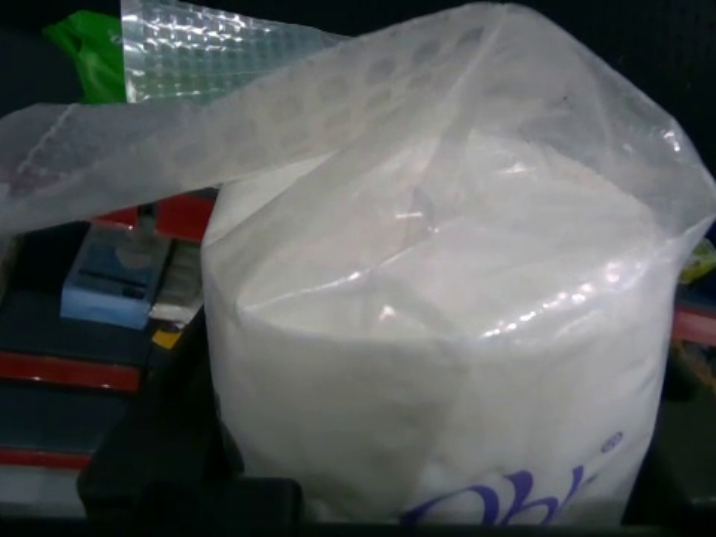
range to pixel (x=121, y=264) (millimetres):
714
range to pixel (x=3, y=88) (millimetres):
375
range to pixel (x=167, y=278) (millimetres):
732
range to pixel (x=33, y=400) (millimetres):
945
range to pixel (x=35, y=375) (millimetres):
669
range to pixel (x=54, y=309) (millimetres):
690
